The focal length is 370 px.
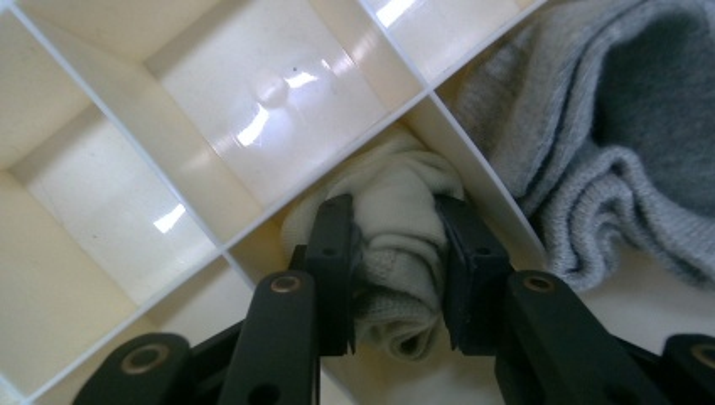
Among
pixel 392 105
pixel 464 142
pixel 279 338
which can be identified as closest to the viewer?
pixel 279 338

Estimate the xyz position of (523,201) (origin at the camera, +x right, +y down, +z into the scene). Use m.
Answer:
(0.038, 0.000, 0.082)

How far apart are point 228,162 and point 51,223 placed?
0.200ft

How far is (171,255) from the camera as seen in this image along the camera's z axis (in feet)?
0.410

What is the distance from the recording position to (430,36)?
12.2 centimetres

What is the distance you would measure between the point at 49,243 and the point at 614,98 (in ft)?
0.517

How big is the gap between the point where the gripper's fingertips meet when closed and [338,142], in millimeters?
34

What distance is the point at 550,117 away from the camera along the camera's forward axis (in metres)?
0.069

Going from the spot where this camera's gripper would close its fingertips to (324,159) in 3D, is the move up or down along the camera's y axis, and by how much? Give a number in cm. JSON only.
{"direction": "up", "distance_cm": 2.1}

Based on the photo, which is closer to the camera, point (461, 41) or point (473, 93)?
point (473, 93)

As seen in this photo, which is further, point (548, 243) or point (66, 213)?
point (66, 213)

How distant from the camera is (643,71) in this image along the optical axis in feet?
0.215

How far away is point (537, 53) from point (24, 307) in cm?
14.0

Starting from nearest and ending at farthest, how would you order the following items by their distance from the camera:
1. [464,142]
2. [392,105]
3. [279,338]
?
[279,338], [464,142], [392,105]

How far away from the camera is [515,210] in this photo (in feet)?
0.253

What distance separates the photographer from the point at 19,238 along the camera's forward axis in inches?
4.22

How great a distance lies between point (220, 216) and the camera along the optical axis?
0.302 ft

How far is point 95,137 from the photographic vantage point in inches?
4.67

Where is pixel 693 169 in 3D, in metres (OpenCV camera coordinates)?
(0.061, -0.006, 0.065)

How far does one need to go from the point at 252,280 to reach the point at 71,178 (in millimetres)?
83

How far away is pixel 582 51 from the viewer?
0.208 feet

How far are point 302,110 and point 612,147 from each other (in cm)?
8.8

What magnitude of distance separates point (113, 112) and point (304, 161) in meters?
0.059

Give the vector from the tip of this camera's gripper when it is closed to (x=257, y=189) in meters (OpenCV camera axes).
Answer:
(-0.045, -0.011, 0.012)

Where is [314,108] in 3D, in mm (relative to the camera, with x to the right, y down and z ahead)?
(-14, -31, 123)

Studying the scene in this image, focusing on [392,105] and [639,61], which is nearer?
[639,61]

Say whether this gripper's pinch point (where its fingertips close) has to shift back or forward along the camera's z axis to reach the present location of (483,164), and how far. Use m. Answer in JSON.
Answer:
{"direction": "back", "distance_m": 0.029}
